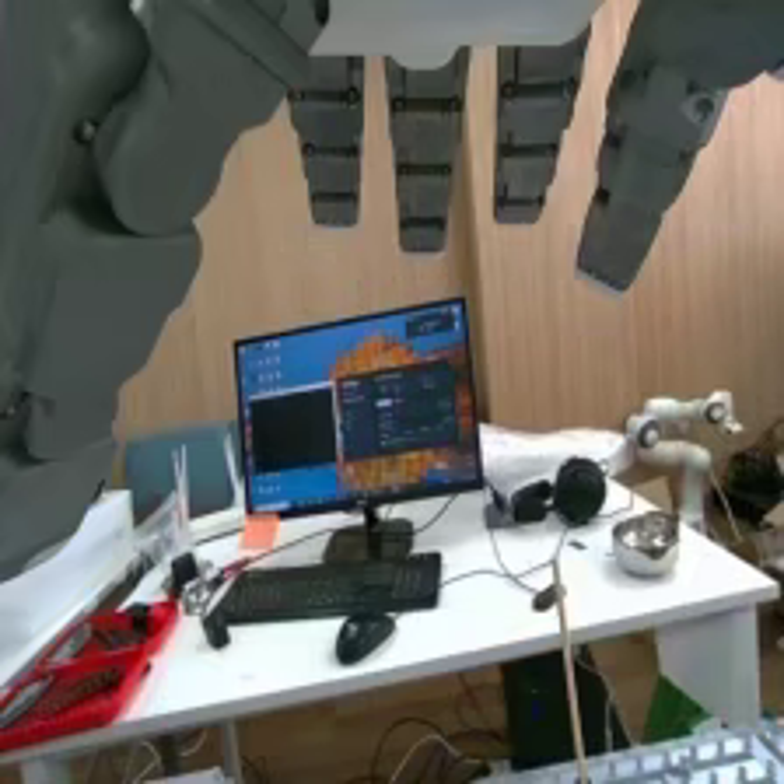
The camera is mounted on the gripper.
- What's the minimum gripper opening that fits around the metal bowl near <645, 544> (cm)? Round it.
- 10 centimeters
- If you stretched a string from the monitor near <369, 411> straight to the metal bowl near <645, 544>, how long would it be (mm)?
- Straight line: 583 millimeters.
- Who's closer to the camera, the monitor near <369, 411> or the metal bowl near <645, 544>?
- I'd say the metal bowl.
